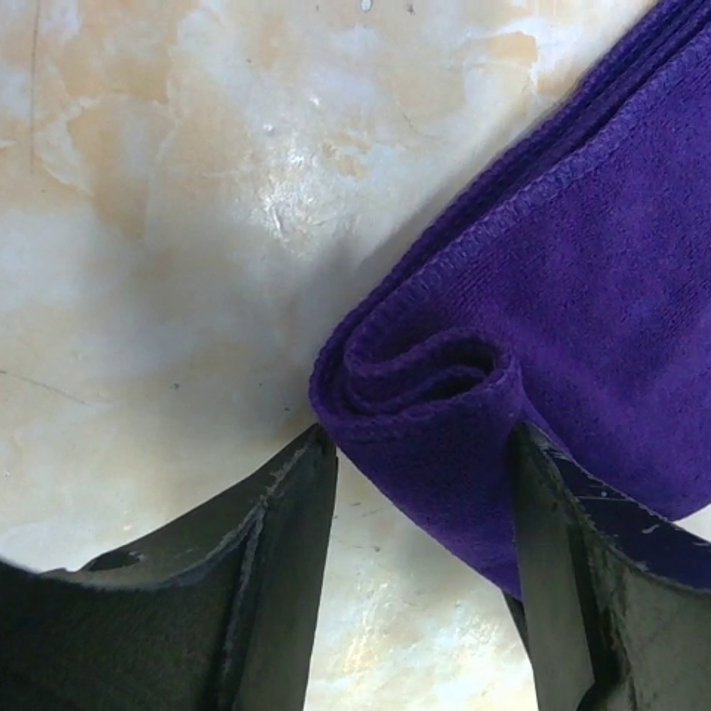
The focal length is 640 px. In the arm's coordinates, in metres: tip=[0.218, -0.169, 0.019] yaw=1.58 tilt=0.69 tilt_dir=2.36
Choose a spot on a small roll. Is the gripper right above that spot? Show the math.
Small roll: pixel (431, 372)
Where the gripper would land: (418, 438)
Gap right in the image ≈ 0.004 m
Gap up in the image ≈ 0.016 m
Image right, in the arm's axes = (cos(yaw), sin(yaw)) = (cos(1.58), sin(1.58)) = (-0.009, 1.000)
Image up, in the arm's axes = (-sin(yaw), cos(yaw)) = (-1.000, -0.009)
Move = gap right · image right + gap up · image up = 0.004 · (-0.009, 1.000) + 0.016 · (-1.000, -0.009) = (-0.016, 0.004) m
Goal = tip + move = (0.218, -0.169) + (-0.016, 0.004) = (0.202, -0.165) m
Length of the move = √((-0.016)² + 0.004²) = 0.016 m
Lined up (within 0.02 m)? 0.016 < 0.02, so yes
